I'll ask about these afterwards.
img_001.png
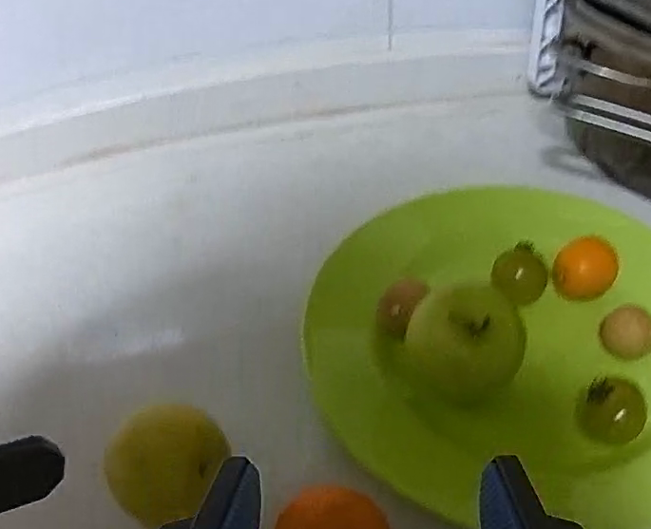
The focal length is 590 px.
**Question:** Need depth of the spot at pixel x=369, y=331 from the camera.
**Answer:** Approx. 26.8 centimetres

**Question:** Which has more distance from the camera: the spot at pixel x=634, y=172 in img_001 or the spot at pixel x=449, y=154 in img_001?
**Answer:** The spot at pixel x=449, y=154 in img_001

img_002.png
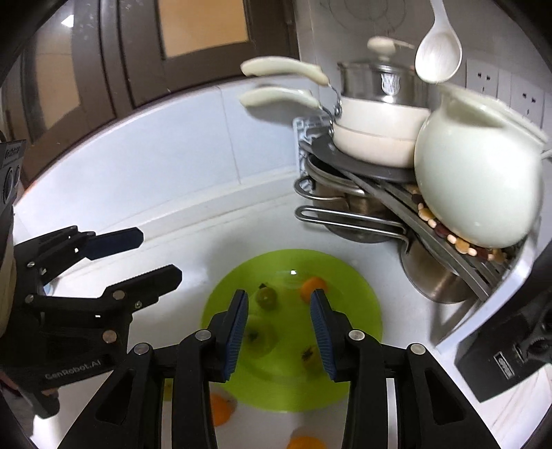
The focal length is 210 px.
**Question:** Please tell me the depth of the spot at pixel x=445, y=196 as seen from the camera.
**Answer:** Approx. 13.8 centimetres

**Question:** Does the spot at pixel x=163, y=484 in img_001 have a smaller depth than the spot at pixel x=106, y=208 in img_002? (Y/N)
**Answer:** Y

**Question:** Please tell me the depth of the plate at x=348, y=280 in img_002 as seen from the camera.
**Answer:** Approx. 26.9 centimetres

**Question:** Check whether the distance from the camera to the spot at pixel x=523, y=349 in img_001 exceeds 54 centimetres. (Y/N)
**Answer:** N

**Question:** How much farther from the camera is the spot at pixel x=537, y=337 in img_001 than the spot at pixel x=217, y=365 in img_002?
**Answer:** 20.3 centimetres

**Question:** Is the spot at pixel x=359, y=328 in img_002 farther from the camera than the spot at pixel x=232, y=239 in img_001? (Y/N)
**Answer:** N

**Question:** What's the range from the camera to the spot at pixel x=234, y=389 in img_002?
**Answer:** Approx. 17.9 centimetres

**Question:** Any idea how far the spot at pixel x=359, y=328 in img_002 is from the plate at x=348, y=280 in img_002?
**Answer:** Approx. 6.9 centimetres

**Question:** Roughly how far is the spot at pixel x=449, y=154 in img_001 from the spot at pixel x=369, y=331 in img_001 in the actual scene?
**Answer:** Approx. 19.5 centimetres

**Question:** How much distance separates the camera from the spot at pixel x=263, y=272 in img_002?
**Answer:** Approx. 30.0 centimetres

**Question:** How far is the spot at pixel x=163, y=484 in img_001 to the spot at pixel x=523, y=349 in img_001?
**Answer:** Approx. 14.5 centimetres

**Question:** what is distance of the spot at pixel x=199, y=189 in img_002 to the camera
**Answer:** Approx. 39.9 centimetres

